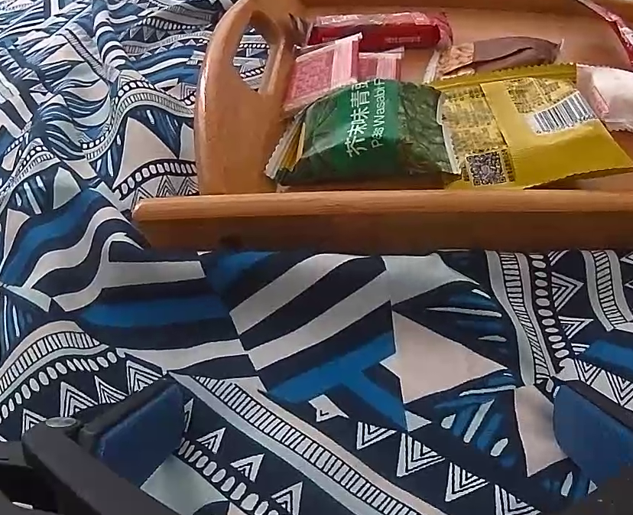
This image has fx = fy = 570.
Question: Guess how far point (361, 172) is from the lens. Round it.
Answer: Approximately 0.20 m

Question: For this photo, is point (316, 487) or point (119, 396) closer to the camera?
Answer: Point (316, 487)

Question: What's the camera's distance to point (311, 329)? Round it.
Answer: Approximately 0.16 m

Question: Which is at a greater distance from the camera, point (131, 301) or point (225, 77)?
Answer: Point (225, 77)

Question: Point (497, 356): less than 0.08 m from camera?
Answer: No

